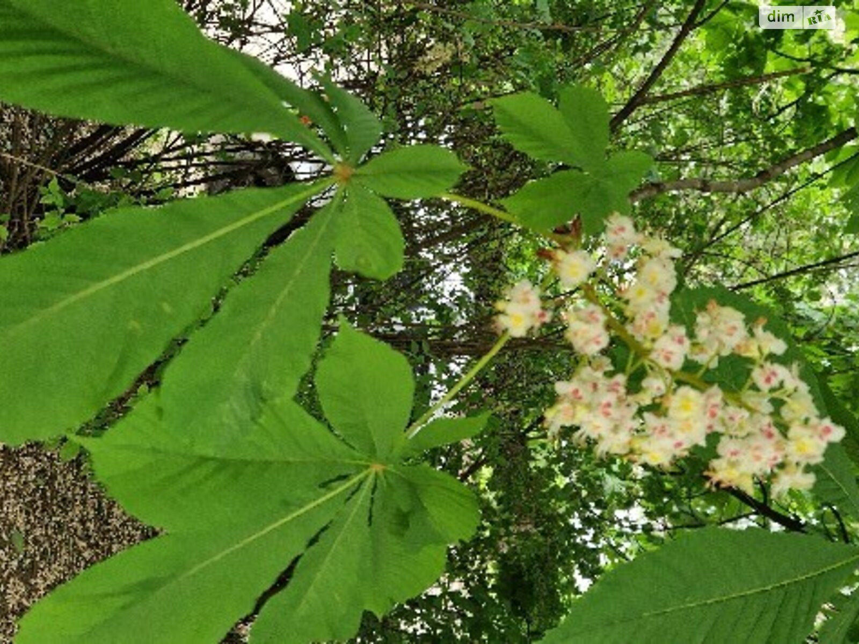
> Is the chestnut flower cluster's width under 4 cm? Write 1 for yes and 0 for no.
0
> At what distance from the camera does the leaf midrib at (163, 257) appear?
~60.8 cm
